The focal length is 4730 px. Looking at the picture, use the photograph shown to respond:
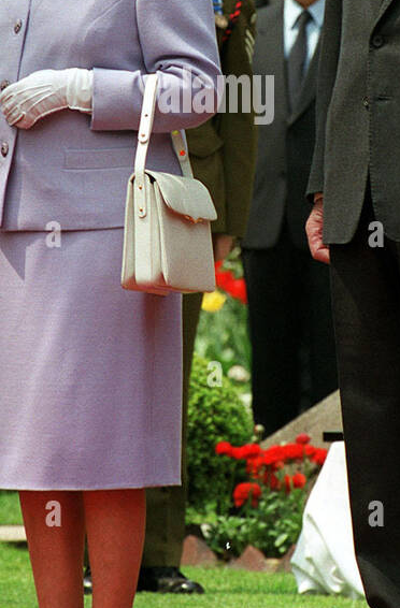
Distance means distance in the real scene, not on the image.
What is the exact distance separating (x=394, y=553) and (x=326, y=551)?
5.46 m

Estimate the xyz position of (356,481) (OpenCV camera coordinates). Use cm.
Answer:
(35, 40, 1069)

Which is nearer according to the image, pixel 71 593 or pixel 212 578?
pixel 71 593

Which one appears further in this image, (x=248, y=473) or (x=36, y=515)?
(x=248, y=473)

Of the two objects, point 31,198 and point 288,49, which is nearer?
point 31,198

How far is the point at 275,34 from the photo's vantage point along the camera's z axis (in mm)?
19754

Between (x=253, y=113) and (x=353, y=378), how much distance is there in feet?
15.3

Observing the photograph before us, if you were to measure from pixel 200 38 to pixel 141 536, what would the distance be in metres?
1.14

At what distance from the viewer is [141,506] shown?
1076 cm

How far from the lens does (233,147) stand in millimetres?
15280

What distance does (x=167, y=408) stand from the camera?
1072 cm

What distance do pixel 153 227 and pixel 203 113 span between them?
51 centimetres

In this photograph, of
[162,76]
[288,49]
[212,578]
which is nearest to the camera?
[162,76]

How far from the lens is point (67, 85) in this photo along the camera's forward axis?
411 inches

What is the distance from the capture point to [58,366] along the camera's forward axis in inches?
413

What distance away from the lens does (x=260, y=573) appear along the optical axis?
17.2 m

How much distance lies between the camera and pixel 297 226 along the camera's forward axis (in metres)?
19.2

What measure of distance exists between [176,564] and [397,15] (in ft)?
17.7

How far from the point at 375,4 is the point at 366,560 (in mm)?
1251

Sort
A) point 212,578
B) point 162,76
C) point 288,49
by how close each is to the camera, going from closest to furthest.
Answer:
point 162,76, point 212,578, point 288,49

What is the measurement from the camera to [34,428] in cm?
1049

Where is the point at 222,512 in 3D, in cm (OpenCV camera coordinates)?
(8, 80, 1807)

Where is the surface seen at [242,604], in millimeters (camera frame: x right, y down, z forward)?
(135, 957, 15118)
